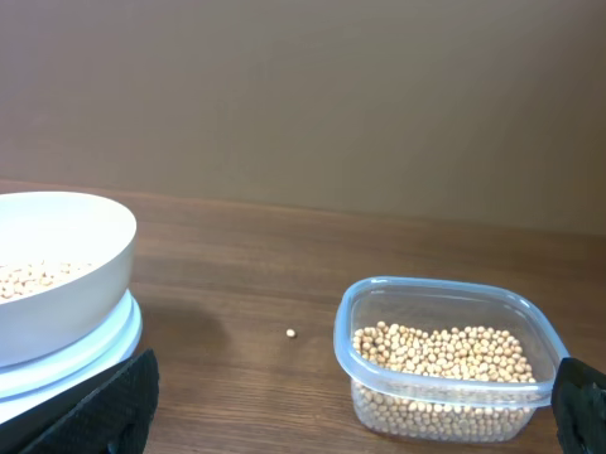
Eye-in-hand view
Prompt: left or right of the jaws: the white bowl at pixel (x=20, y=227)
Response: left

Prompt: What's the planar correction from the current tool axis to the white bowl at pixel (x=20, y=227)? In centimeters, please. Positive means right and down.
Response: -28.8, 7.3

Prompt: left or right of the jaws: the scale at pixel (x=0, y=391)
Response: left

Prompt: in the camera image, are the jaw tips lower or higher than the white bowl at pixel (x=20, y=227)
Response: lower

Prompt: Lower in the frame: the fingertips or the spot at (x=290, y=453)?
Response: the spot at (x=290, y=453)

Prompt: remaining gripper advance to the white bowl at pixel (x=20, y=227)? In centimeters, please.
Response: 24.0

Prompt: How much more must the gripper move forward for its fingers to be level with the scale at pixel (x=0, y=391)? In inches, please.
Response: 4.4

